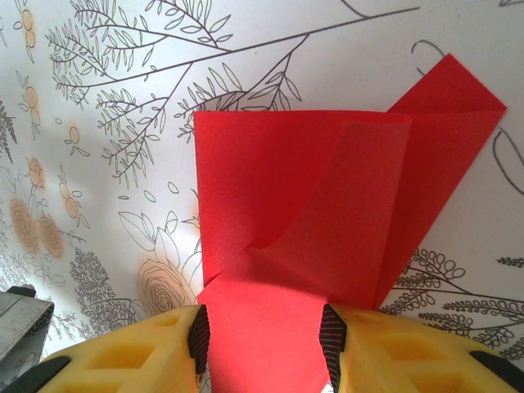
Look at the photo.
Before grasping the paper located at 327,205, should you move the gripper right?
yes
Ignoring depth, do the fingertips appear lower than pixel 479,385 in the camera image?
no
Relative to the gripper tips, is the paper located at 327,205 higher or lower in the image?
higher
